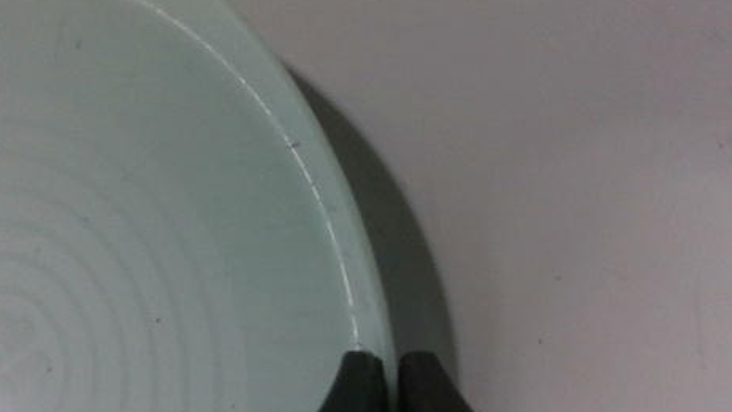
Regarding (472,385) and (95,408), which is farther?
(472,385)

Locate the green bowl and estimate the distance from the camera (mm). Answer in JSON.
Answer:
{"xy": [64, 240], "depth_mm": 143}

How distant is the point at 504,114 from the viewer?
0.18m

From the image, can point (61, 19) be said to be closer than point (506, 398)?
Yes

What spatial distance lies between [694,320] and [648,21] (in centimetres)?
7.2

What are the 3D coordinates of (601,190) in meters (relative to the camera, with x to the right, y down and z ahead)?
(0.057, -0.004, 0.177)

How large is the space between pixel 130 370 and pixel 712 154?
139 millimetres

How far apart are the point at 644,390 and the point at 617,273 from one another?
28 millimetres

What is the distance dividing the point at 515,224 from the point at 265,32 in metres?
0.08

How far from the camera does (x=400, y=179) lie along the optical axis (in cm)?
18.5

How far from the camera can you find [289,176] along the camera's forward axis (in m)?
0.13

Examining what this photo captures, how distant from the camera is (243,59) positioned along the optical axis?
0.18m

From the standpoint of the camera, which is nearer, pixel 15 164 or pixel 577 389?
pixel 15 164

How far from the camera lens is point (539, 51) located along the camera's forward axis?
18.1cm

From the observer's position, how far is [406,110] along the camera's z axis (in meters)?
0.19

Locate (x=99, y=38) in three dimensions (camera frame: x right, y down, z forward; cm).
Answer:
(-5.2, -3.2, 13.9)

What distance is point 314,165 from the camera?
0.14 metres

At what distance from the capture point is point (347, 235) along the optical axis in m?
0.15
